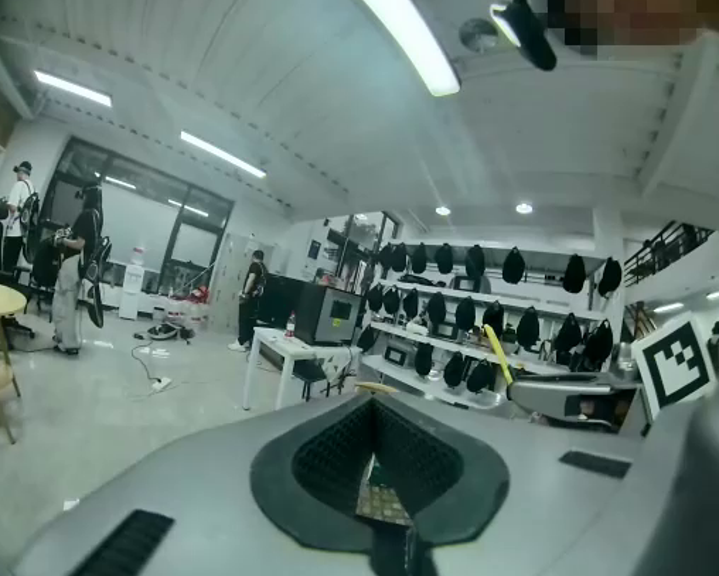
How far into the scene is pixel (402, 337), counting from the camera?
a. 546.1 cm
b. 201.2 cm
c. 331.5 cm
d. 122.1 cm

b. 201.2 cm

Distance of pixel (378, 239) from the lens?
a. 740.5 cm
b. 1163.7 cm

a. 740.5 cm

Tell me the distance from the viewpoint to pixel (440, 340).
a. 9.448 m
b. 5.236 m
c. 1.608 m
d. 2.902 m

c. 1.608 m

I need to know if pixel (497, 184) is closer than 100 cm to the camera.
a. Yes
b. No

b. No

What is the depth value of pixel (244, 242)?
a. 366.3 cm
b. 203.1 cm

a. 366.3 cm

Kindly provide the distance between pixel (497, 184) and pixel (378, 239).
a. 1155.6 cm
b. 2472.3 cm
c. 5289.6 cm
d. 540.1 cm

d. 540.1 cm

